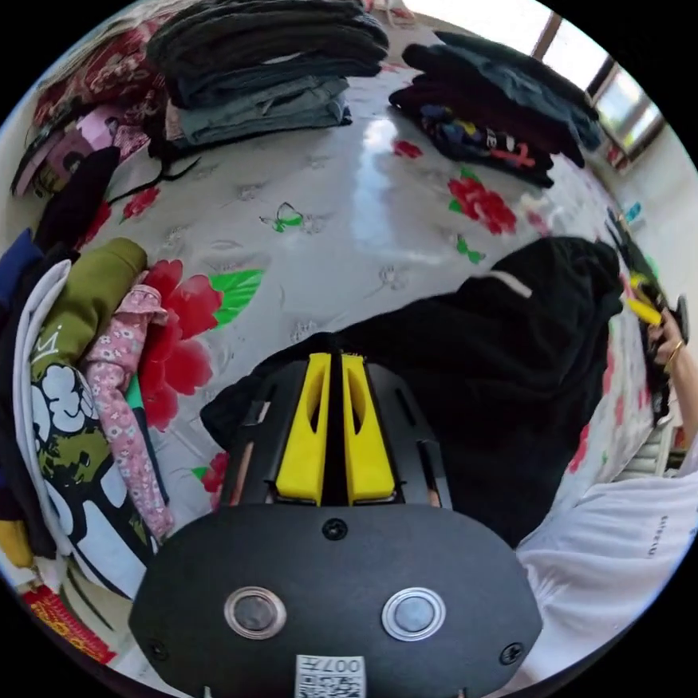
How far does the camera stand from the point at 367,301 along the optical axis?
0.835 feet

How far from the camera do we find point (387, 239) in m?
0.28

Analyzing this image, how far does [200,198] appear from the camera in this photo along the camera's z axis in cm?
26.0

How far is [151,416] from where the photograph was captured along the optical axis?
196 millimetres

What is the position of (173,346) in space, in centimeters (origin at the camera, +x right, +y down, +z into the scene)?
(-20.6, -0.4, 21.5)

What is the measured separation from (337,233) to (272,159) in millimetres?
210

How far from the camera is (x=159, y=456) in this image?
188mm

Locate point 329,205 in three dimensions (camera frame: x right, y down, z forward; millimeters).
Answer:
(-25, -202, 278)

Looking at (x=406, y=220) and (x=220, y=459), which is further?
(x=406, y=220)

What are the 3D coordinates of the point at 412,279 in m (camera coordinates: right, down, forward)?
(0.081, -0.087, 0.269)

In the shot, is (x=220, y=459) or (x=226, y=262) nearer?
(x=220, y=459)

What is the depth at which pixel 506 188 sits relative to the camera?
0.36 meters

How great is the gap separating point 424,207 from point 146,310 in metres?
0.40

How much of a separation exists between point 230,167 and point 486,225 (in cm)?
45.2

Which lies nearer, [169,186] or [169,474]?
[169,474]

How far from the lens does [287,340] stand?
233 millimetres

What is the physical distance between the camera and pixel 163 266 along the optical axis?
0.757 feet

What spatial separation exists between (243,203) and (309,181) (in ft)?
0.35

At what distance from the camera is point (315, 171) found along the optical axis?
0.29 m

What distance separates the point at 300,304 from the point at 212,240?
0.16 meters

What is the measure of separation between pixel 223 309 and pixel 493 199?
1.679 ft
